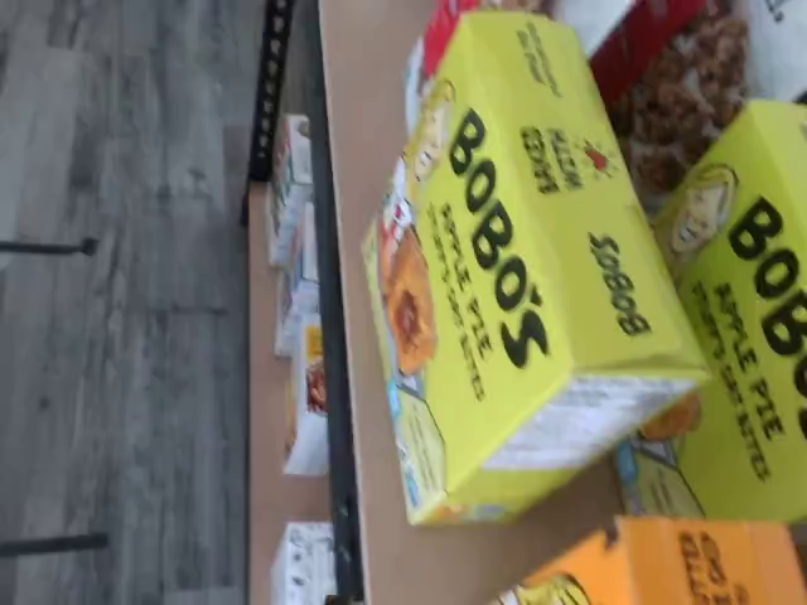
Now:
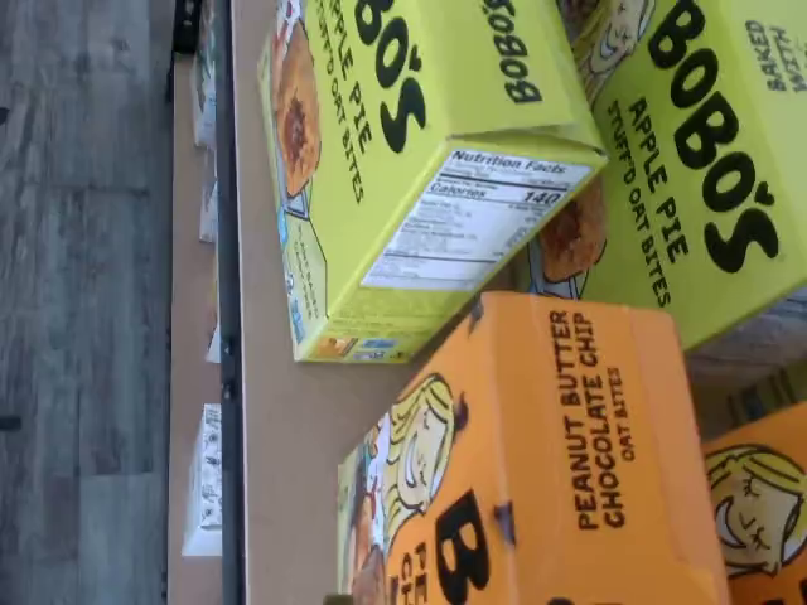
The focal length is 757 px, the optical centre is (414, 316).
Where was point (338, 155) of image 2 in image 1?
[456, 353]
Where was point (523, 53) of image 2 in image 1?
[630, 287]
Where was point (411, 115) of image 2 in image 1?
[532, 339]
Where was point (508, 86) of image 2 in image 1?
[621, 320]
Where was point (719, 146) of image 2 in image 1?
[804, 338]
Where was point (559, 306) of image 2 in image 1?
[686, 527]
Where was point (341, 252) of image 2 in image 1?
[460, 438]
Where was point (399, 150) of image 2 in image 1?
[520, 366]
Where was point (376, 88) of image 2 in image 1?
[495, 308]
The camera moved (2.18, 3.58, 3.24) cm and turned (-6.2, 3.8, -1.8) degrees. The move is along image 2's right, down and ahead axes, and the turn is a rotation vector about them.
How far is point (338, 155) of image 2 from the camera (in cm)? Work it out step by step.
In image 1: (456, 353)
Lens distortion: small
Without the rotation = (456, 353) rotated by (6.2, -3.8, 1.8) degrees = (406, 272)
Parallax in y = 272 - 155 = 117 px
Pixels from centre = 272 - 316 = -44 px
Depth = (focal length * move down - pixels from centre * move ahead) / parallax = (757 * 3.58 - (-44) * 3.24) / 117 = (2710.06 - (-142.56)) / 117 = 2852.62 / 117 = 24.4 cm
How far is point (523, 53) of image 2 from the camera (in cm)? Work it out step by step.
In image 1: (630, 287)
Lens distortion: small
Without the rotation = (630, 287) rotated by (6.2, -3.8, 1.8) degrees = (580, 211)
Parallax in y = 211 - 53 = 158 px
Pixels from centre = 211 - 316 = -105 px
Depth = (focal length * move down - pixels from centre * move ahead) / parallax = (757 * 3.58 - (-105) * 3.24) / 158 = (2710.06 - (-340.2)) / 158 = 3050.26 / 158 = 19.3 cm
